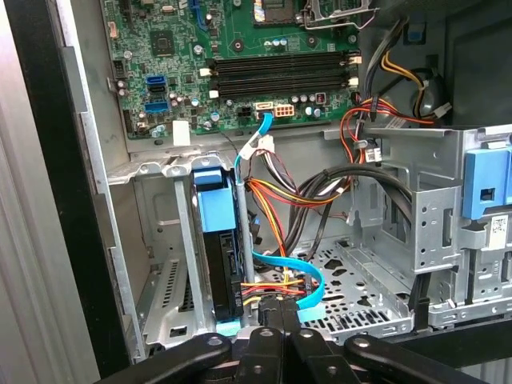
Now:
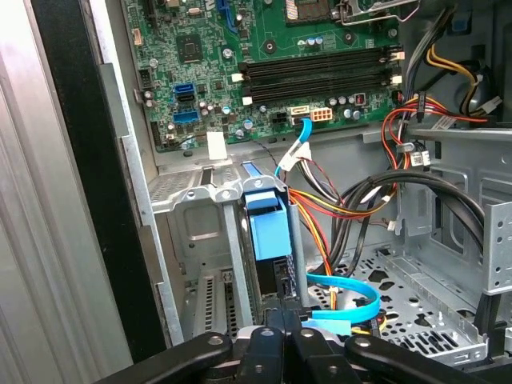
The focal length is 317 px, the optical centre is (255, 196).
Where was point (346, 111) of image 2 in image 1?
[308, 109]
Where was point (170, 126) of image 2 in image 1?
[141, 115]
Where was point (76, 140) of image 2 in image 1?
[38, 112]
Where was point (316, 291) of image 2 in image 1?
[274, 276]
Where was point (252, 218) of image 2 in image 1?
[199, 193]
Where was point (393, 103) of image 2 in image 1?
[352, 104]
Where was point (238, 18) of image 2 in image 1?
[208, 17]
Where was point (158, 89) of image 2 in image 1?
[131, 79]
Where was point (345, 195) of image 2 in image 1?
[303, 186]
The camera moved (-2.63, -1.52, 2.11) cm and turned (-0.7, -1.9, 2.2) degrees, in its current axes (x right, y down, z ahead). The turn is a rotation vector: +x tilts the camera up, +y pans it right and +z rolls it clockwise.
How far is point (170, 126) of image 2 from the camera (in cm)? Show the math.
Match in image 1: (141, 115)
Lens distortion: small
With the camera's turn undone = (141, 115) rotated by (0.7, 1.9, -2.2) degrees = (149, 116)
Parallax in x = 149 - 170 = -21 px
Pixels from centre = 149 - 255 = -106 px
Depth = (focal length * move right - pixels from centre * move ahead) / parallax = (317 * (-2.63) - (-106) * 2.11) / (-21) = (-833.71 - (-223.66)) / (-21) = -610.05 / (-21) = 29.0 cm
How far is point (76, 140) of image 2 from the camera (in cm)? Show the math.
Match in image 1: (38, 112)
Lens distortion: small
With the camera's turn undone = (38, 112) rotated by (0.7, 1.9, -2.2) degrees = (49, 118)
Parallax in x = 49 - 76 = -27 px
Pixels from centre = 49 - 255 = -206 px
Depth = (focal length * move right - pixels from centre * move ahead) / parallax = (317 * (-2.63) - (-206) * 2.11) / (-27) = (-833.71 - (-434.66)) / (-27) = -399.05 / (-27) = 14.8 cm
